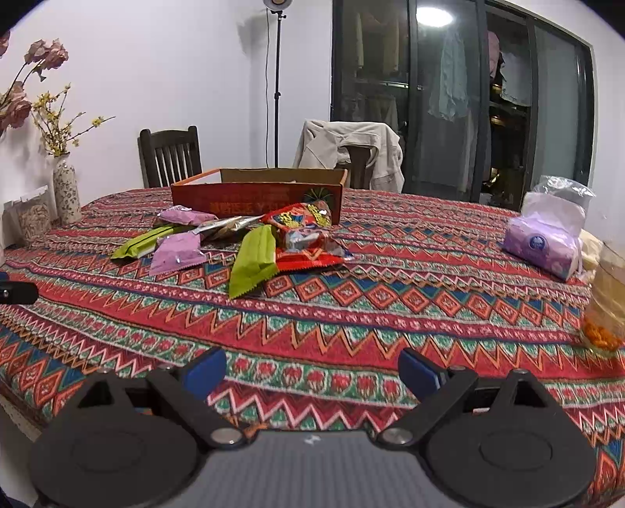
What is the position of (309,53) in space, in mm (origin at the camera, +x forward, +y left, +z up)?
(1547, 33, 1582)

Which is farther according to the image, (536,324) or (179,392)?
(536,324)

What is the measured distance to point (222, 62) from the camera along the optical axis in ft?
4.17

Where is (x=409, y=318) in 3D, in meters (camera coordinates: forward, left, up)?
(0.248, -0.086, -0.032)

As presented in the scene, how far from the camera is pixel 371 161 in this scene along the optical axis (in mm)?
1277

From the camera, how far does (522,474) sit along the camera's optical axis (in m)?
0.04

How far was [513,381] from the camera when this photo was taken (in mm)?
69

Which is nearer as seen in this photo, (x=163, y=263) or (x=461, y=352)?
(x=461, y=352)

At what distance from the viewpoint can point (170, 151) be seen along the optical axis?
103.6 cm

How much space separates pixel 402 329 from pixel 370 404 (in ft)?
0.28

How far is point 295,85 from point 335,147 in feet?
2.78

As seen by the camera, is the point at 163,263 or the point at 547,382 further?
the point at 163,263

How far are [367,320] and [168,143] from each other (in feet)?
3.89

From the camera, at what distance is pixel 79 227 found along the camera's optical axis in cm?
50.0

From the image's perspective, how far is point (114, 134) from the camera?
729mm

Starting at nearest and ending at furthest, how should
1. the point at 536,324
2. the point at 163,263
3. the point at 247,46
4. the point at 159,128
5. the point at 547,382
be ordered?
the point at 547,382
the point at 536,324
the point at 163,263
the point at 159,128
the point at 247,46

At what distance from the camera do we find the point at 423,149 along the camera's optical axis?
1.93 meters

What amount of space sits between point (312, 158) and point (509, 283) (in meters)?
1.20

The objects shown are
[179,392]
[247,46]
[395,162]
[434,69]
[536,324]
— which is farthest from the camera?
[434,69]

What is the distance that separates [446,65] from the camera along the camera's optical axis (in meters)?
1.65

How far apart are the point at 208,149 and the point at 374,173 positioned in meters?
0.89

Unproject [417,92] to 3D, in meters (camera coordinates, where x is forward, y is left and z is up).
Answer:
(1.644, -0.737, 1.355)

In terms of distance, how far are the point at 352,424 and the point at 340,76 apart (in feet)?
7.12
